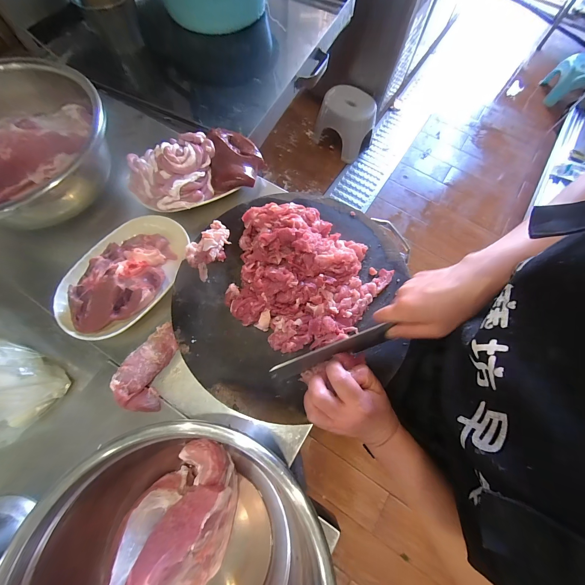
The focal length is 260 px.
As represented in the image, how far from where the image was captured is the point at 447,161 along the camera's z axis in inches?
61.59

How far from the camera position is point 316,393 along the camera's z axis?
0.289 m

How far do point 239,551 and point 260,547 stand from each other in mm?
28

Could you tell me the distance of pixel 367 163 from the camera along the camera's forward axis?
1.486 m

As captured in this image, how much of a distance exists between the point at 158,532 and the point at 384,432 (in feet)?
0.845

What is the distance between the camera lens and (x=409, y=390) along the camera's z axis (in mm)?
341

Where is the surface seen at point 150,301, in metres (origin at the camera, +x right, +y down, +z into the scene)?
(-0.216, 0.014, 0.399)

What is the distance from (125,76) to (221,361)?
78.1 centimetres

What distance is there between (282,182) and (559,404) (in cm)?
144.1

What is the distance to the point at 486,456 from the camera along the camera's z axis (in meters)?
0.166

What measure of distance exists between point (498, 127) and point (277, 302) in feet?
6.845

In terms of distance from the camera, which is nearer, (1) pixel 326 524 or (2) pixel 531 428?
(2) pixel 531 428

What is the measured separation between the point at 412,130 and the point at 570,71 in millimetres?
1063

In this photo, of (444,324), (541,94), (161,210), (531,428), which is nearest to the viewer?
(531,428)

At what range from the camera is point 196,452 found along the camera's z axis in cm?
30.4

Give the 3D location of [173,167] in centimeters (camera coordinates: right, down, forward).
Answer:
(-19.4, -20.4, 42.9)

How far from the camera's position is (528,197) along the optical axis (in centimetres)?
143.7

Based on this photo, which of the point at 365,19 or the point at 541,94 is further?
the point at 541,94

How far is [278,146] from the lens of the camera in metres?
1.475

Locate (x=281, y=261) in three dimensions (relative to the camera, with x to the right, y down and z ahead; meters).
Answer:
(-0.015, -0.042, 0.354)

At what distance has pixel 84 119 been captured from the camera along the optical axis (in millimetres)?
443

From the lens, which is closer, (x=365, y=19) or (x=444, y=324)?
(x=444, y=324)

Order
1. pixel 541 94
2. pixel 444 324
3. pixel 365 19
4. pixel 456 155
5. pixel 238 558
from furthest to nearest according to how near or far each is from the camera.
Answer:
pixel 541 94
pixel 456 155
pixel 365 19
pixel 238 558
pixel 444 324
